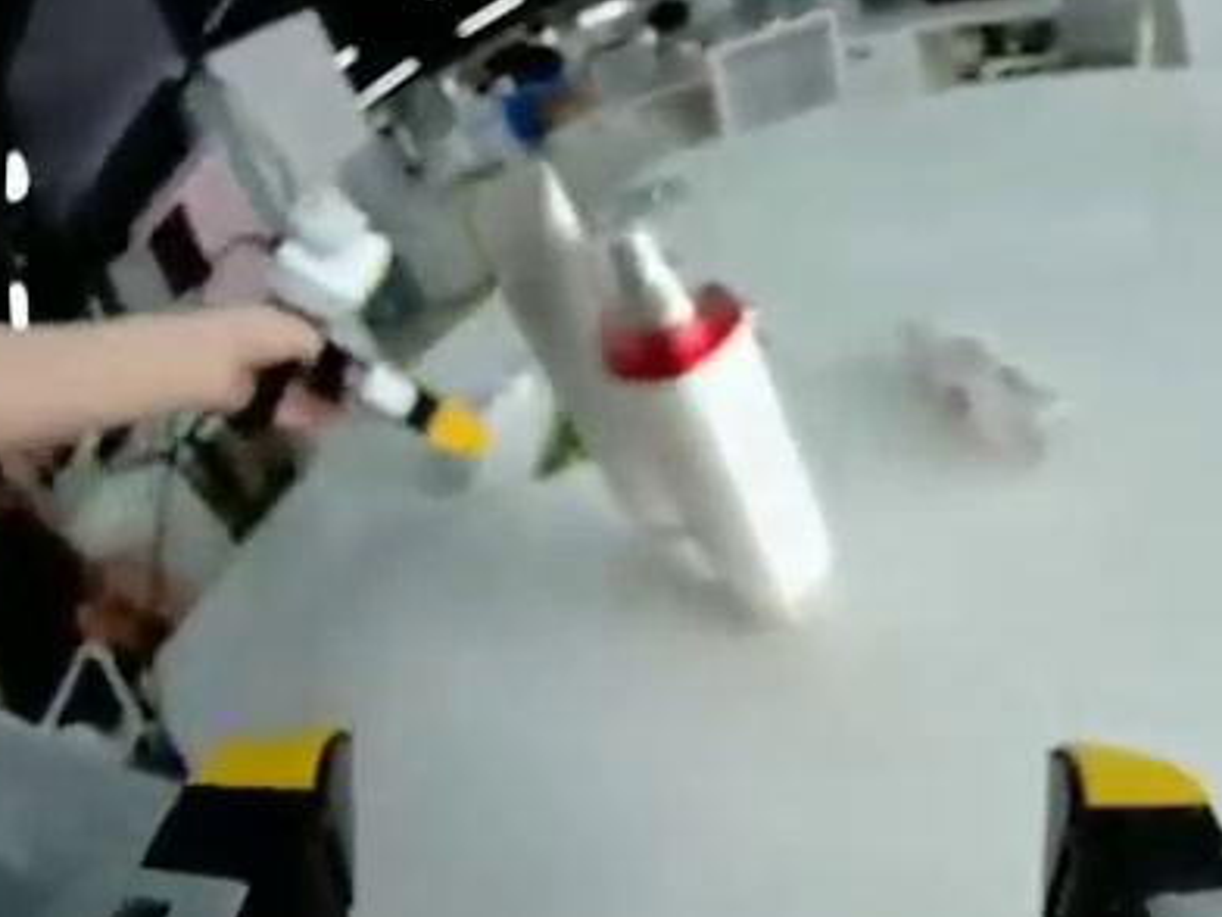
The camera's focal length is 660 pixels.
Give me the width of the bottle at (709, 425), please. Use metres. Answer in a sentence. The bottle at (709, 425) is roughly 0.046 m across.
